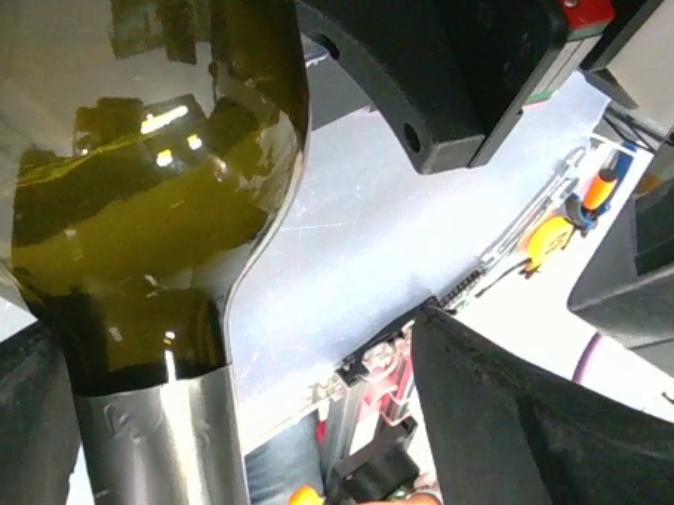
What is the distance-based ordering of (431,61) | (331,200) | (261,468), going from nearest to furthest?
(431,61), (331,200), (261,468)

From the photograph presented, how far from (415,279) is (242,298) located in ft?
0.846

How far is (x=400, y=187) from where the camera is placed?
540mm

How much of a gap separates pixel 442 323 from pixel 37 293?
7.6 centimetres

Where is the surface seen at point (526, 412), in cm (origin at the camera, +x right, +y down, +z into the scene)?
(2.5, 2.1, 8.9)

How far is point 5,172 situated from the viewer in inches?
3.59

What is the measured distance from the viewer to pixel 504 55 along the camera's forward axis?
0.126 meters

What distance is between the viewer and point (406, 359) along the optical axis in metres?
0.814

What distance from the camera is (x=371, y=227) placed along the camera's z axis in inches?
21.86

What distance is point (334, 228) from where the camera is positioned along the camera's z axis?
1.697 ft

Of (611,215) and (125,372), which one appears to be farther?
(611,215)

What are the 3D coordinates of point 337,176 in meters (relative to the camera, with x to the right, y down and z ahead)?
(-0.001, -0.055, 0.467)

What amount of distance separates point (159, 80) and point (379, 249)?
20.11 inches

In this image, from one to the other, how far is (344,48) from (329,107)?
257mm

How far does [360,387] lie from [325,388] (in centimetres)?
4.4

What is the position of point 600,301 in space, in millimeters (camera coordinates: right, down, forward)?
(36, 7, 92)

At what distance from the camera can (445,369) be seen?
0.125m

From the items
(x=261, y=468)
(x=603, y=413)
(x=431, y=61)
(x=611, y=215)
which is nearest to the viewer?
(x=603, y=413)

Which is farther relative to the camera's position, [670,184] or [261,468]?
[261,468]

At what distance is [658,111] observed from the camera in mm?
115

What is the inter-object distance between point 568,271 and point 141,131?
102.9 centimetres

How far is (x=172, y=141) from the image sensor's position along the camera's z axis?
0.095 metres
